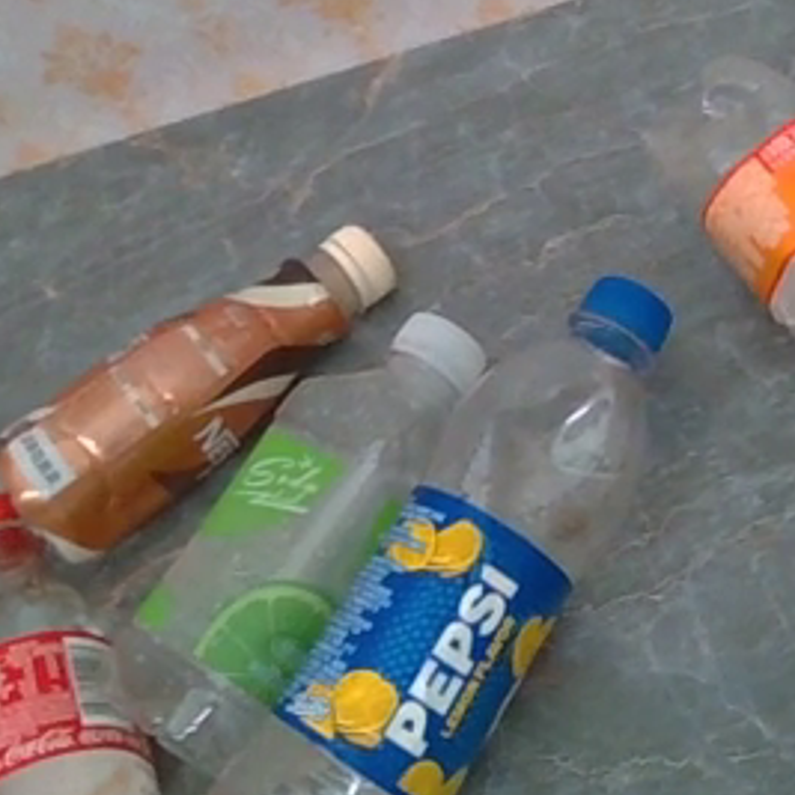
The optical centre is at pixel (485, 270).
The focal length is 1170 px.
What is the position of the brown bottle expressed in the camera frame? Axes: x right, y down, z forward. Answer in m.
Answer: (-0.124, 0.057, 0.415)
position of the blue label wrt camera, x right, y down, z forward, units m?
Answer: (-0.018, 0.107, 0.314)
